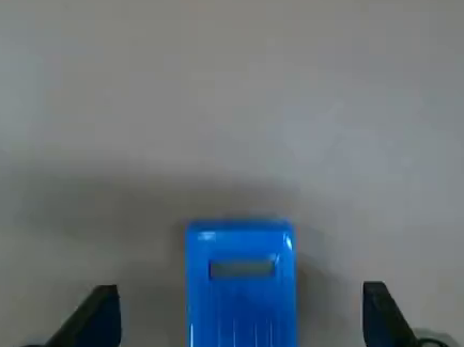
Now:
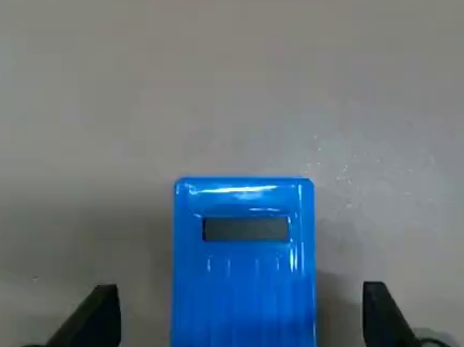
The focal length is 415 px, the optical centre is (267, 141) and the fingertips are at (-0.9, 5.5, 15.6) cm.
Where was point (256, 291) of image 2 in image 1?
[250, 314]
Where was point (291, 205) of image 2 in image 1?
[279, 249]
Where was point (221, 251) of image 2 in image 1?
[223, 284]
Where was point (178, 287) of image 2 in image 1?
[190, 313]
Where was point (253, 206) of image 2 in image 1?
[249, 252]
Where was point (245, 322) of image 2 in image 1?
[242, 337]
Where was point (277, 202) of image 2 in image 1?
[268, 248]
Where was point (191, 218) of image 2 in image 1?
[200, 261]
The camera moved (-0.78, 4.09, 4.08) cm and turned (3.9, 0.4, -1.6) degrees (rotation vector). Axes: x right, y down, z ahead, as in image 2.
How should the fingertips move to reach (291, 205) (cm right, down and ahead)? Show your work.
In image 1: (279, 249)
Lens distortion: small
Corrected for the turn = (279, 249) rotated by (-3.9, -0.4, 1.6) degrees = (273, 280)
Disparity in y = 280 - 205 = 75 px
Pixels from centre = 280 - 141 = 139 px
Depth = (focal length × move down - pixels from centre × move ahead) / disparity = (415 × 4.09 - 139 × 4.08) / 75 = (1697.35 - 567.12) / 75 = 1130.23 / 75 = 15.1 cm
Right of the camera = (x - centre x) × depth / focal length = (291 - 267) × 15.1 / 415 = 0.9 cm
Down from the camera = (y - centre y) × depth / focal length = (205 - 141) × 15.1 / 415 = 2.3 cm
Offset = (right, down, depth) - fingertips = (0.9, 2.3, 15.1) - (-0.9, 5.5, 15.6) = (1.8, -3.2, -0.5) cm
Between the fingers? no
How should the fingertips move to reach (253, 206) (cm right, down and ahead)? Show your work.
In image 1: (249, 252)
Lens distortion: small
Corrected for the turn = (249, 252) rotated by (-3.9, -0.4, 1.6) degrees = (242, 282)
Disparity in y = 282 - 206 = 76 px
Pixels from centre = 282 - 141 = 141 px
Depth = (focal length × move down - pixels from centre × move ahead) / disparity = (415 × 4.09 - 141 × 4.08) / 76 = (1697.35 - 575.28) / 76 = 1122.07 / 76 = 14.8 cm
Right of the camera = (x - centre x) × depth / focal length = (253 - 267) × 14.8 / 415 = -0.5 cm
Down from the camera = (y - centre y) × depth / focal length = (206 - 141) × 14.8 / 415 = 2.3 cm
Offset = (right, down, depth) - fingertips = (-0.5, 2.3, 14.8) - (-0.9, 5.5, 15.6) = (0.4, -3.2, -0.8) cm
Between the fingers? no
